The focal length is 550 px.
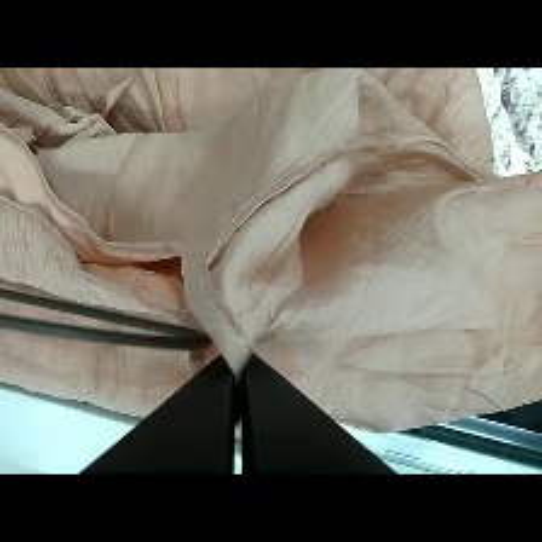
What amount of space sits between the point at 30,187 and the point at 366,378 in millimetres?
251

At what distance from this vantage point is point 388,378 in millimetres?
378

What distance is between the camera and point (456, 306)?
0.348 m

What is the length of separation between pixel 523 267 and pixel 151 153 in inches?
9.87

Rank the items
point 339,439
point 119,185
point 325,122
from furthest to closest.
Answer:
point 119,185 → point 325,122 → point 339,439

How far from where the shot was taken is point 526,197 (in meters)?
0.343

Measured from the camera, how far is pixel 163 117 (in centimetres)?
37.2

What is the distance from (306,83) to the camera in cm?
27.2

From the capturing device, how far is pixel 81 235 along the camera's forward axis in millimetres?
344

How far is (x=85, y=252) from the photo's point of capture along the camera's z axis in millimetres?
351

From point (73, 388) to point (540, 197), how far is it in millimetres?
350

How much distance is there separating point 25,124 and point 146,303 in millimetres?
148

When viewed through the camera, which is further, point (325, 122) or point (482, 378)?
point (482, 378)

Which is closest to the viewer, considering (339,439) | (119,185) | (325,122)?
(339,439)

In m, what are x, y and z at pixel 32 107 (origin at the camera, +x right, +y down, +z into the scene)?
(-0.134, -0.128, 0.369)

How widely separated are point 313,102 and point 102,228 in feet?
0.559

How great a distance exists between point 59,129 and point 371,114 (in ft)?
0.670

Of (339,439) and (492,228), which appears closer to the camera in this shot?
(339,439)

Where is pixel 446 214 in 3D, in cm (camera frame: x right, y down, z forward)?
(12.4, -5.1, 32.6)

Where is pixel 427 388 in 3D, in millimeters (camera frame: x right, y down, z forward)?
(132, 61, 383)

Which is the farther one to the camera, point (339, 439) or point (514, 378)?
point (514, 378)

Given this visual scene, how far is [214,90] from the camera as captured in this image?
36.2 cm

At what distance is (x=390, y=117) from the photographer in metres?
0.350
